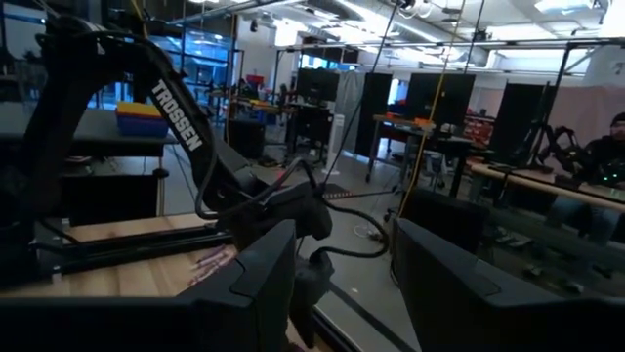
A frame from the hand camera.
Length of the straight line joining the spot at pixel (551, 169) and the spot at pixel (283, 99) (meters)? A rough figure will do. Leave out the unit. 3.6
Estimate the true distance between the spot at pixel (144, 248) and the spot at pixel (113, 164). Report lengths in meters. A rough figure will do. Leave out the unit. 1.0
Along the viewing direction, how far away is the spot at pixel (144, 248) (meters)? A rough figure will do. Leave out the unit. 0.6
Give me the depth of the spot at pixel (113, 164). Report lengths in meters. A rough figure will do. Leave out the unit. 1.4
What's the camera depth reading for the spot at pixel (384, 196) (meters)? A rough figure will do. Leave out the unit. 4.0
What's the camera depth reading for the spot at pixel (551, 169) (meters)? A rough figure will do. Leave out the unit. 2.6
distance camera the spot at pixel (20, 188)
Report lengths in meters. A rough figure will do. Leave out the unit. 0.4
